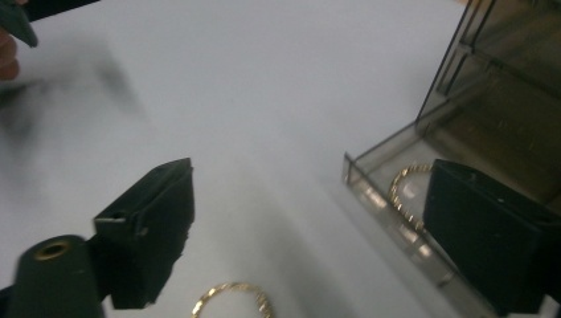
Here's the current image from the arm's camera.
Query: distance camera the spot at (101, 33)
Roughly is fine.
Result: roughly 33 cm
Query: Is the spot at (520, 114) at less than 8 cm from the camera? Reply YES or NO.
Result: NO
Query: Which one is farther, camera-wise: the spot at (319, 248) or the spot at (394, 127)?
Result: the spot at (394, 127)
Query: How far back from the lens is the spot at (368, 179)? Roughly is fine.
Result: roughly 16 cm
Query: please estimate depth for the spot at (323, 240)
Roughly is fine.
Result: roughly 17 cm
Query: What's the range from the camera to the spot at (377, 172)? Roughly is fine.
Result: roughly 19 cm
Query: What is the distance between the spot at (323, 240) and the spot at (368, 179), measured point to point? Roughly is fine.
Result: roughly 4 cm
